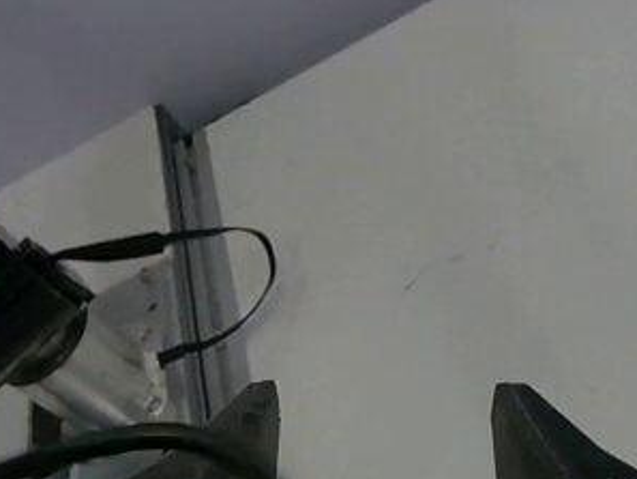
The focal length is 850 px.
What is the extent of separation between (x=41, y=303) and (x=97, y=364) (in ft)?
0.218

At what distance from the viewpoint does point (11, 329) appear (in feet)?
1.464

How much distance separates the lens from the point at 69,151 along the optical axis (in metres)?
0.782

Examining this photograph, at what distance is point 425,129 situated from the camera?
0.596 metres

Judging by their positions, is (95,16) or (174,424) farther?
(95,16)

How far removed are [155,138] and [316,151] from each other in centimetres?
16.5

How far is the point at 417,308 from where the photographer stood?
50.4 centimetres

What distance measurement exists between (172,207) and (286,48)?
18.6 cm

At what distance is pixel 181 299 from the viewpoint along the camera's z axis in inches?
23.10

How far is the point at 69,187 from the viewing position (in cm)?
74.8

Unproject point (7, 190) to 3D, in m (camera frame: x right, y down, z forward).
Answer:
(-0.281, -0.044, 0.794)

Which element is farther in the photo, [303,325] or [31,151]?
[31,151]

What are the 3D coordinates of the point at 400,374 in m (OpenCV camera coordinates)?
(0.047, 0.078, 0.482)

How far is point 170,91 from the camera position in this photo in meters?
0.757

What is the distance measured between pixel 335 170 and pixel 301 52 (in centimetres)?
18.2

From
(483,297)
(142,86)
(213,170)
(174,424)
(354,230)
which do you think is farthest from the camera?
(142,86)

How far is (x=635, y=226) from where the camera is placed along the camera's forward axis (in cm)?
46.5
